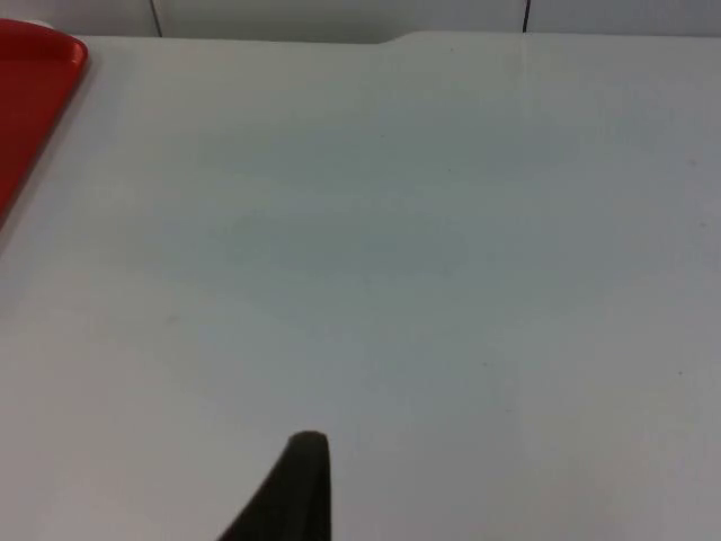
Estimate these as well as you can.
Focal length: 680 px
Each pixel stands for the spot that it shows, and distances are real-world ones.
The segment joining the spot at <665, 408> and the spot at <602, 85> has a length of 353 millimetres.
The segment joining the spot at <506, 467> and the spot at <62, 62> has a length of 589 millimetres.
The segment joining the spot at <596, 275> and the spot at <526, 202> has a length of 89 millimetres.
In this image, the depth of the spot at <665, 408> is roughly 432 millimetres.
